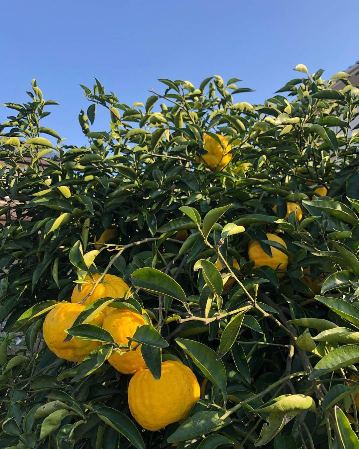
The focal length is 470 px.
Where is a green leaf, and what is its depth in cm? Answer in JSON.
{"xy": [198, 426], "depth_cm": 55.3}
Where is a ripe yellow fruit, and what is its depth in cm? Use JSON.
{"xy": [162, 395], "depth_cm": 62.0}
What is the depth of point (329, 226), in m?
0.76
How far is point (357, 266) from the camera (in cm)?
63.7
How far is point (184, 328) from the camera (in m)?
0.72
